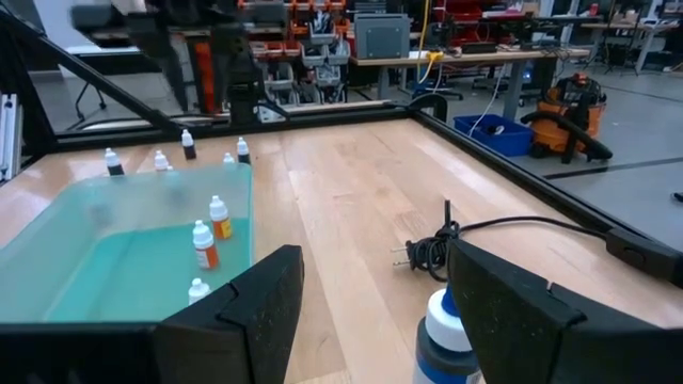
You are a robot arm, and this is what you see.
### Discarding the one that sits higher in the picture, which of the tray bottles at (219, 218) or the blue-bodied bottle at (443, 336) is kept?
the blue-bodied bottle

### To centre the tray bottles at (219, 218) in the next shot, should the wrist yaw left or right?
left

### If the blue-bodied bottle at (443, 336) is ranked as less distant from the camera than the tray bottles at (219, 218), is that ranking wrong or correct?
correct

### For an arm entering from the left edge of the camera's view, which of the blue-bodied bottle at (443, 336) or the tray bottles at (219, 218) is first in line?
the tray bottles

### Cropping away the lower part of the picture bit by bit, which of the tray bottles at (219, 218) or the blue-bodied bottle at (443, 336) is the last to remain?
the tray bottles

### Is `depth(the blue-bodied bottle at (443, 336)) - depth(the tray bottles at (219, 218))` positive or negative?
negative

